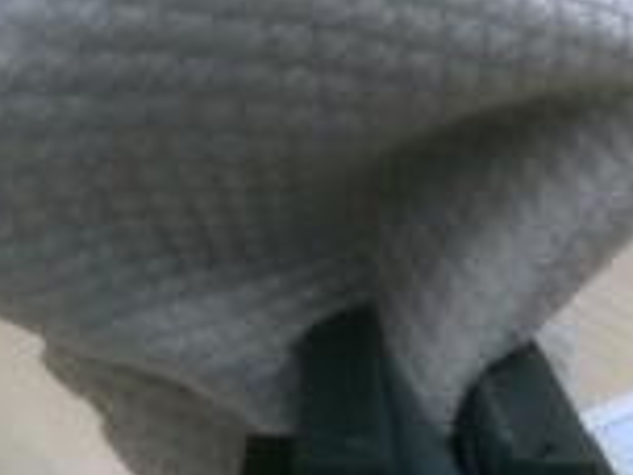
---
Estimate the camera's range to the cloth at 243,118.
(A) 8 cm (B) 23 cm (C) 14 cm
(A)

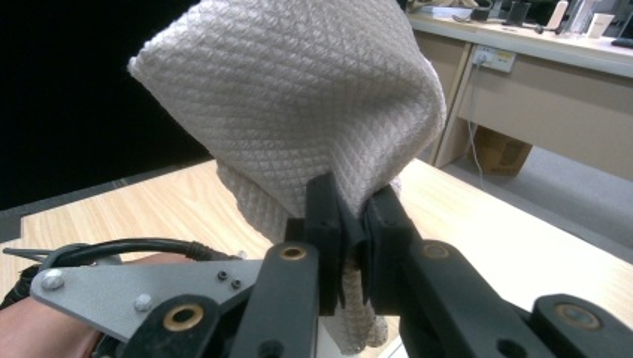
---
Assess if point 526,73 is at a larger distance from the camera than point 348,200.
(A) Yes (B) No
(A)

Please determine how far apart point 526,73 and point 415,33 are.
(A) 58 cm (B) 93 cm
(A)

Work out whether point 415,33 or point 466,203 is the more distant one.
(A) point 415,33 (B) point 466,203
(A)

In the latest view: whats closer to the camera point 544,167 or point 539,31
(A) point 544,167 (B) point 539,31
(B)

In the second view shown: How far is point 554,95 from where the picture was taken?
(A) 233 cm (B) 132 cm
(B)

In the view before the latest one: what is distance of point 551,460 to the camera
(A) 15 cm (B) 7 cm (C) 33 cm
(B)

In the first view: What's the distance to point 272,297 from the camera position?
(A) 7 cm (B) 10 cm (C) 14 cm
(B)

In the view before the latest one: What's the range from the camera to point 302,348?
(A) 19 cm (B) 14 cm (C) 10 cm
(C)

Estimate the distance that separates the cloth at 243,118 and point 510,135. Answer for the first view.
3 cm

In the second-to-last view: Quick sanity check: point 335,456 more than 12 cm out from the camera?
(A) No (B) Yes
(A)

